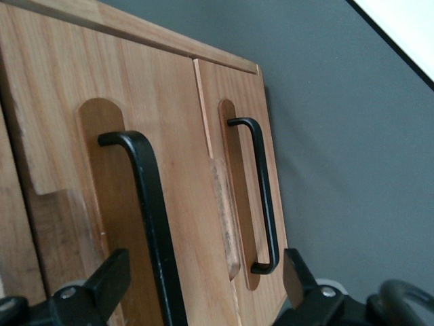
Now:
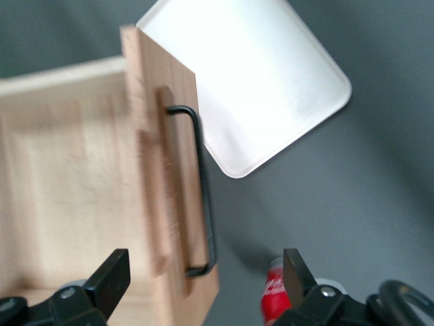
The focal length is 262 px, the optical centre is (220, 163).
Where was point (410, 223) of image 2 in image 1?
out of view
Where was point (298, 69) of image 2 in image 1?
out of view
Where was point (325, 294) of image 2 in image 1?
on the gripper
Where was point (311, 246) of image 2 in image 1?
out of view
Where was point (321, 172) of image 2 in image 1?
out of view
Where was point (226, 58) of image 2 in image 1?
out of view
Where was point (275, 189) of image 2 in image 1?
out of view
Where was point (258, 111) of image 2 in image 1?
out of view
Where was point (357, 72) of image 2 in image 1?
out of view
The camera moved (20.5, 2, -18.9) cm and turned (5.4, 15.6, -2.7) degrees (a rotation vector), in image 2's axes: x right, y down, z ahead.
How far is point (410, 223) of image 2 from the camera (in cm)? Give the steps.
Match in image 1: out of view, so can't triangulate
Depth ~ 43.1 cm
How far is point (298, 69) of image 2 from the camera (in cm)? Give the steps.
Match in image 1: out of view, so can't triangulate
Depth ~ 46.5 cm
